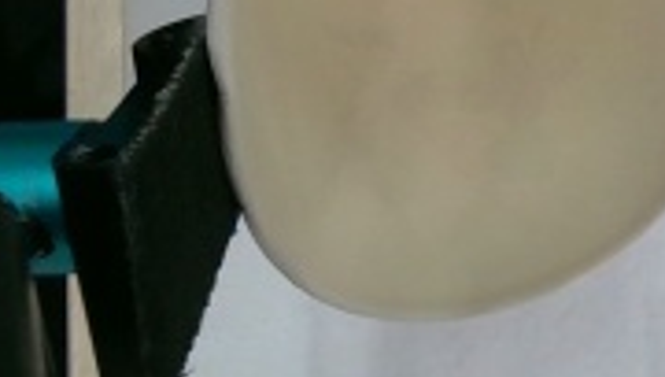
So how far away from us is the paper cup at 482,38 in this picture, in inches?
About 4.9 inches
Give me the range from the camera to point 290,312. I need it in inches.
About 7.9 inches
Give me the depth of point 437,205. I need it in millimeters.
About 107 millimeters
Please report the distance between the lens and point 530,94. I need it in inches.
About 4.5 inches
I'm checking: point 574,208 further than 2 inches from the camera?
Yes
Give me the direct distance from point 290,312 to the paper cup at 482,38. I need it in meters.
About 0.098 meters
